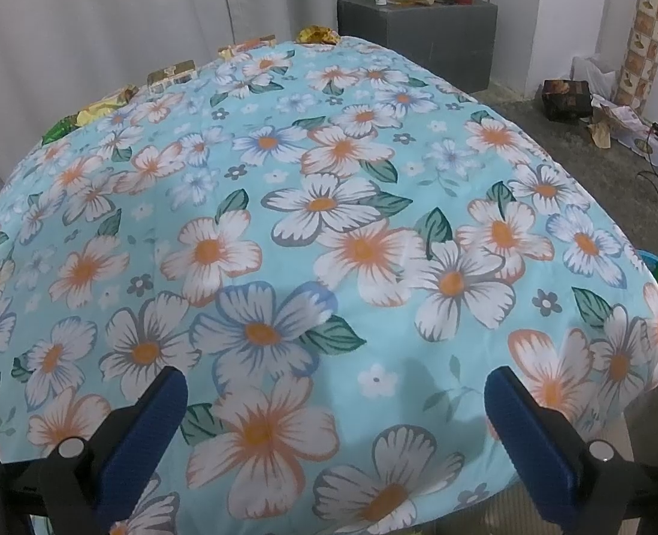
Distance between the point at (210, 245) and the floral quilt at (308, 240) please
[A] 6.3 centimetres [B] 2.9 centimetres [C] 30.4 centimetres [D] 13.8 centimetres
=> A
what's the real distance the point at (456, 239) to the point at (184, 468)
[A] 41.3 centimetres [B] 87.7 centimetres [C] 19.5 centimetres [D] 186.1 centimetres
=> C
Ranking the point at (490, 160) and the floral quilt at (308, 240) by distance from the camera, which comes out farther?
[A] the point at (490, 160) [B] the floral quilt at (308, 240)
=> A
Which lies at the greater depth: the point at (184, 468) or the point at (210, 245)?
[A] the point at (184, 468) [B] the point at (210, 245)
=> B
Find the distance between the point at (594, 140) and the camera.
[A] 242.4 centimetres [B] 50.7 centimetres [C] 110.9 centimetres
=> C
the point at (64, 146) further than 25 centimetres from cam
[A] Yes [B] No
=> A
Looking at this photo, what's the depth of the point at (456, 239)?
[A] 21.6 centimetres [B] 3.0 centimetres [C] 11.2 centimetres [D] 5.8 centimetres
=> A
